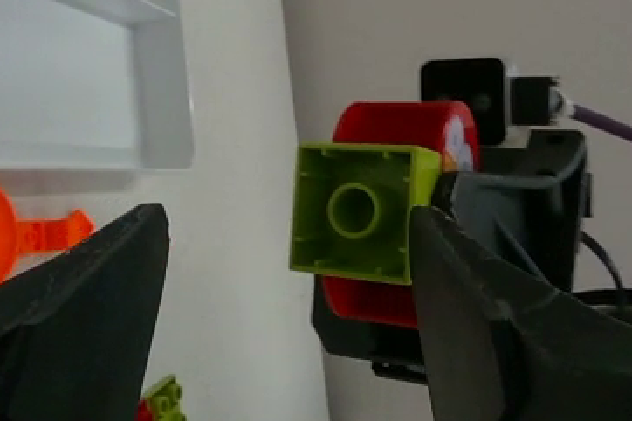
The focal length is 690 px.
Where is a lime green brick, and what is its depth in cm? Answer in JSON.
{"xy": [364, 213], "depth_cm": 17.3}
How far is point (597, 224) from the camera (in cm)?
72.9
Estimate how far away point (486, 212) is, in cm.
19.8
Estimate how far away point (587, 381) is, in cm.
5.5
